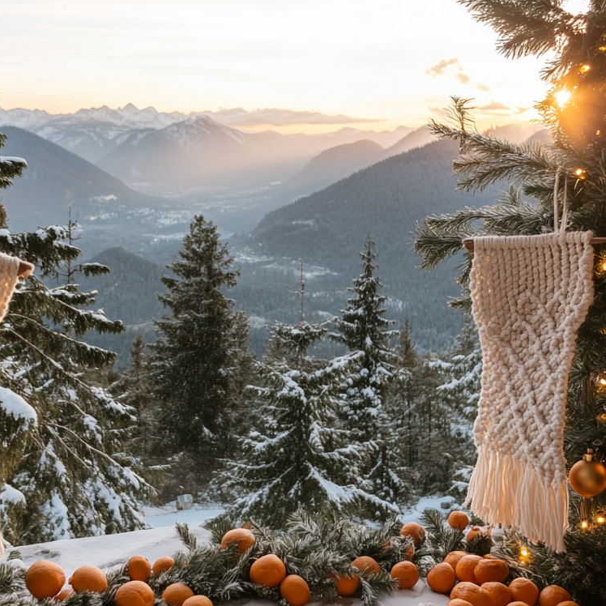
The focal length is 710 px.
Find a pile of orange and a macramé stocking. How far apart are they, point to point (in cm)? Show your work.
Pile of orange: pixel (497, 595), depth ≈ 138.0 cm
Macramé stocking: pixel (527, 374), depth ≈ 128.2 cm
Offset in the image plane ≈ 44.4 cm
Depth offset = 138.0 - 128.2 = 9.8 cm
Straight-line distance = √(offset in the image plane² + depth offset²) = √(44.4² + 9.8²) = 45.5 cm
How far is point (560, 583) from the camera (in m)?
1.420
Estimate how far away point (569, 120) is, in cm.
139.2
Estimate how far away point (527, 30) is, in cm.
144.1
